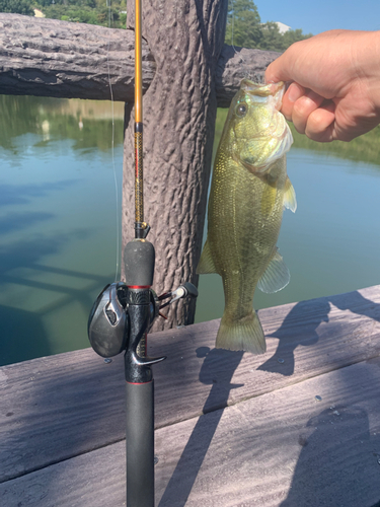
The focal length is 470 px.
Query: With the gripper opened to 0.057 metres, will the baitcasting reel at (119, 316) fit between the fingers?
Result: no
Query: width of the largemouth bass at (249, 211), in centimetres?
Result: Somewhere near 9.2 centimetres.
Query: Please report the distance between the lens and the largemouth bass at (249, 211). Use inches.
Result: Roughly 19.6 inches.
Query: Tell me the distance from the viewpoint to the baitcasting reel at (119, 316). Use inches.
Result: It's about 16.5 inches away.
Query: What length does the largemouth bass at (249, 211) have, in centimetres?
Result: About 28.5 centimetres.
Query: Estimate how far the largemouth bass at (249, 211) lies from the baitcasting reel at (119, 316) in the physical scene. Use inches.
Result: Close to 7.1 inches.
